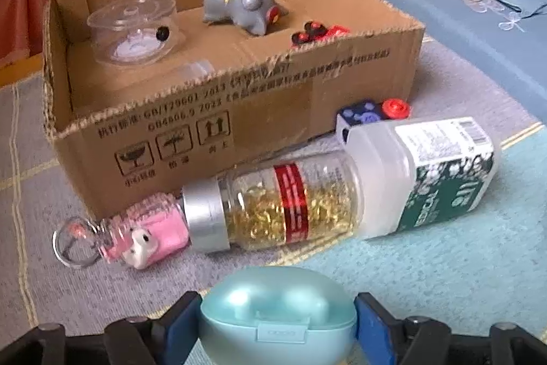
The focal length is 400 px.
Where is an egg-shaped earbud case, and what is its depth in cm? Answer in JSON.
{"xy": [276, 319], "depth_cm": 12.8}
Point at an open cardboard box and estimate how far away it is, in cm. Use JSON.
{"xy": [229, 123], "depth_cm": 22.7}
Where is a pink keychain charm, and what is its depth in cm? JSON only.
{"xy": [137, 233], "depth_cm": 20.2}
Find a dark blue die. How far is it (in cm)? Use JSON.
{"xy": [359, 111], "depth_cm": 26.3}
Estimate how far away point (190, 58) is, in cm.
32.4
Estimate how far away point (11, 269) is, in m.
0.211
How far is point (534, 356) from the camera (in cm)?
7.8
